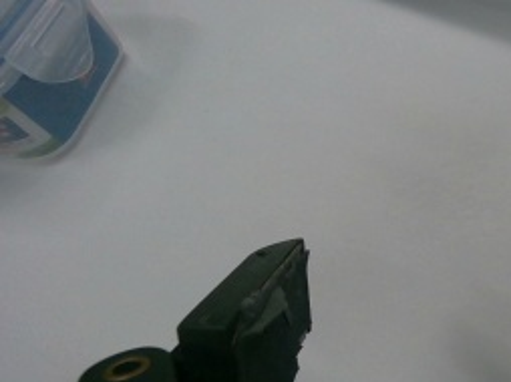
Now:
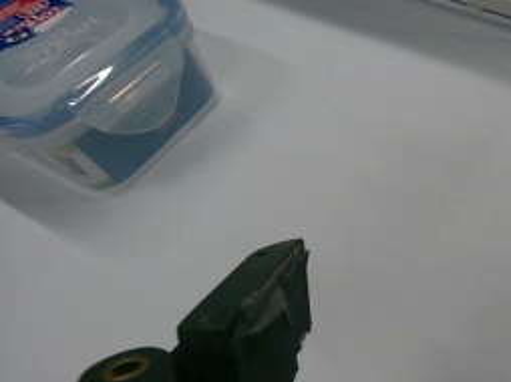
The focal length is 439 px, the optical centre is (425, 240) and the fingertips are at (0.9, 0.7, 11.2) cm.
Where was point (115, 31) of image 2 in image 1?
out of view
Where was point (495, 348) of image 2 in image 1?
[499, 343]
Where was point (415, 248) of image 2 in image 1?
[417, 237]
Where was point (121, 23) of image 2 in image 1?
out of view
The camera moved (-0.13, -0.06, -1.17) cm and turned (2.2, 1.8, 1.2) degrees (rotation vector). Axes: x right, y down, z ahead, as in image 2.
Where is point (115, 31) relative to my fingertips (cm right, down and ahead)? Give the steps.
Same point in image 1: out of view, so can't triangulate
Estimated depth ≈ 16.9 cm
Right of the camera ≈ -12.1 cm
Down from the camera ≈ -8.2 cm
Offset = (right, down, depth) - fingertips = (-12.1, -8.2, 16.9) - (0.9, 0.7, 11.2) = (-13.0, -8.9, 5.7) cm
Between the fingers? no
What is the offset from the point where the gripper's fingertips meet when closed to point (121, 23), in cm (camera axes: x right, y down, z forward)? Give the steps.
Same point in image 1: out of view, so can't triangulate
Estimated depth ≈ 17.1 cm
Right of the camera ≈ -12.0 cm
Down from the camera ≈ -8.6 cm
Offset = (right, down, depth) - fingertips = (-12.0, -8.6, 17.1) - (0.9, 0.7, 11.2) = (-12.9, -9.3, 5.9) cm
Between the fingers? no
